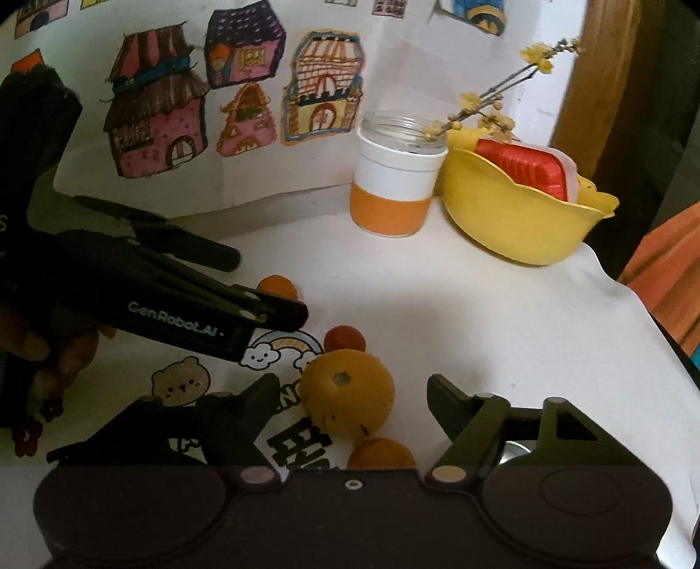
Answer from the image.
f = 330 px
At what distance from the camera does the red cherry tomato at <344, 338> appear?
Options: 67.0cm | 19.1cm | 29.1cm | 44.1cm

19.1cm

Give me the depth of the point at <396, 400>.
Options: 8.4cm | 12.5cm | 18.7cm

18.7cm

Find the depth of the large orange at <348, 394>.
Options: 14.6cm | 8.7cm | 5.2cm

14.6cm

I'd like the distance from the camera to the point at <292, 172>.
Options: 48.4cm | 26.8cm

26.8cm

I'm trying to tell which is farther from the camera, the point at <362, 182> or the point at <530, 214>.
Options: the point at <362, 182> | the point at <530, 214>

the point at <362, 182>

